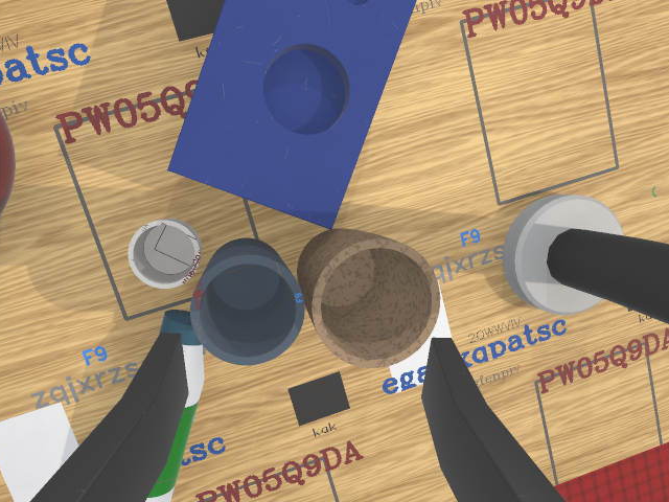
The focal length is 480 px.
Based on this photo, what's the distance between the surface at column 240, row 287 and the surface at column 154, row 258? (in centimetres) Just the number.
6.1
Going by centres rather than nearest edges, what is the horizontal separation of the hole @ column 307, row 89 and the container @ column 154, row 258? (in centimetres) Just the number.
12.6
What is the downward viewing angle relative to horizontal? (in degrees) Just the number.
76
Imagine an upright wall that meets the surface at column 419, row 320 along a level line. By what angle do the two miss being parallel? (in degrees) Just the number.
0
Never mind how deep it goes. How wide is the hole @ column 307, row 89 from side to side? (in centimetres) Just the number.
4.8
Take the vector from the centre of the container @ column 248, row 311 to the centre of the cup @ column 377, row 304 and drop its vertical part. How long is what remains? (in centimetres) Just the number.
6.6
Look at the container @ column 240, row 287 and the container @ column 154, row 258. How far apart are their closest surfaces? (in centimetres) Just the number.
0.5
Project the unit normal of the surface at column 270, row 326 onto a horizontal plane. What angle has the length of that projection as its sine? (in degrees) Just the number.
89
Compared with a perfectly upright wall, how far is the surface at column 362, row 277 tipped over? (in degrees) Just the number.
90
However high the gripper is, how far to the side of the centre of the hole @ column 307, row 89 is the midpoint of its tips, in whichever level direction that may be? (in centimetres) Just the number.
10.4
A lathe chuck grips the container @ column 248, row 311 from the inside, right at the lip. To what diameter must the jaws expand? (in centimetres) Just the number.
4.9
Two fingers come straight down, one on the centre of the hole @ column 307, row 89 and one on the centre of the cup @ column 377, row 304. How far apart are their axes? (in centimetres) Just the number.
11.7
